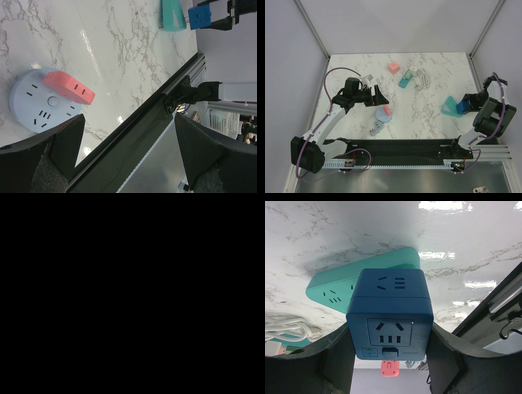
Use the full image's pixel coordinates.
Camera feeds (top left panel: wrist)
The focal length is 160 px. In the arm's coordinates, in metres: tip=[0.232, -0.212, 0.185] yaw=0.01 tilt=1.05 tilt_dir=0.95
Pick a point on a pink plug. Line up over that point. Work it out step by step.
Pink plug: at (68, 87)
Spot straight below the gripper: (64, 102)
Error right in the picture ≈ -0.018 m, ignoring height (the point only appears right of the landing spot because of the viewpoint)
Error up in the picture ≈ 0.025 m
Picture right, in the arm's axes = (cos(yaw), sin(yaw)) = (cos(0.01), sin(0.01)) = (1.000, 0.010)
Picture up, in the arm's axes = (-sin(yaw), cos(yaw)) = (-0.010, 1.000)
Move = error right * picture right + error up * picture up = -0.018 * (1.000, 0.010) + 0.025 * (-0.010, 1.000) = (-0.018, 0.025) m
Goal = tip + move = (0.232, -0.212) + (-0.018, 0.025) = (0.214, -0.187) m
Distance to move = sqrt((-0.018)^2 + 0.025^2) = 0.031 m
Lined up before moving (within 0.02 m)? 0.031 >= 0.02, so no
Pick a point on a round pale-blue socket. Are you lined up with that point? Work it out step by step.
Round pale-blue socket: at (34, 106)
Spot straight below the gripper: (64, 102)
Error right in the picture ≈ -0.044 m
Error up in the picture ≈ -0.002 m
Picture right, in the arm's axes = (cos(yaw), sin(yaw)) = (cos(0.01), sin(0.01)) = (1.000, 0.010)
Picture up, in the arm's axes = (-sin(yaw), cos(yaw)) = (-0.010, 1.000)
Move = error right * picture right + error up * picture up = -0.044 * (1.000, 0.010) + (-0.002) * (-0.010, 1.000) = (-0.044, -0.002) m
Goal = tip + move = (0.232, -0.212) + (-0.044, -0.002) = (0.188, -0.214) m
Distance to move = sqrt((-0.044)^2 + (-0.002)^2) = 0.044 m
Lined up (within 0.02 m)? 0.044 >= 0.02, so no
